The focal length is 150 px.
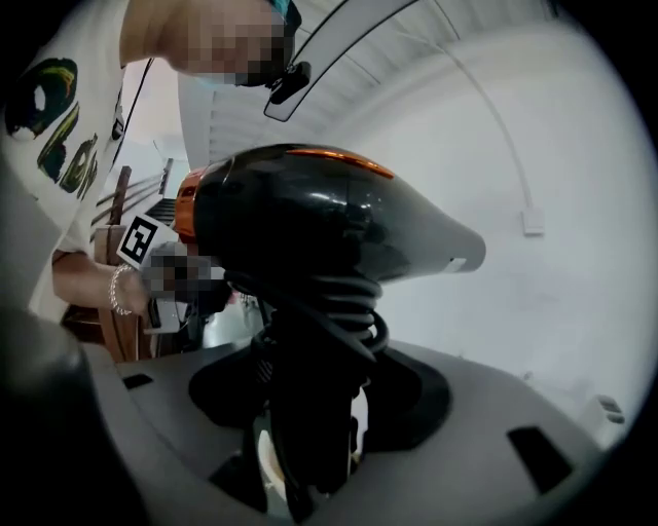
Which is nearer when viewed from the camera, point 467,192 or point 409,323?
point 467,192

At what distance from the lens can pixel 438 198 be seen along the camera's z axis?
0.58m

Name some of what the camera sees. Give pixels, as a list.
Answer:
- black cord (349, 307)

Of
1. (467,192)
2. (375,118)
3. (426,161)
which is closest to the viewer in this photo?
(467,192)

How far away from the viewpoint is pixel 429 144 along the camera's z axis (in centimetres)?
58.0

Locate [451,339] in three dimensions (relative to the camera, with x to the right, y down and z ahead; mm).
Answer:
(521, 335, 512)

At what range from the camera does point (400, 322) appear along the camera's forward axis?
28.53 inches

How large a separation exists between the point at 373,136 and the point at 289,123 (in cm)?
94.5

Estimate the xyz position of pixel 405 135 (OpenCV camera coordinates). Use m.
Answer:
(0.431, -0.700, 0.675)

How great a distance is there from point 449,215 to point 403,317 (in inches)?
20.80

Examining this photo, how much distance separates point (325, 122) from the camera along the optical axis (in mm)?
1244

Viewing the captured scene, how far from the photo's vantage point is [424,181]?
628 millimetres

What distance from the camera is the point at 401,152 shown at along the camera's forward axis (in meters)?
0.71

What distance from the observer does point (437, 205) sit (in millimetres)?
588

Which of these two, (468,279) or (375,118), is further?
(375,118)

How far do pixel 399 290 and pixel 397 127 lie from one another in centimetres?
93.9

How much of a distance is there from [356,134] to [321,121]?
545 millimetres

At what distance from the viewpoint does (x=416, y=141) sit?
2.068ft
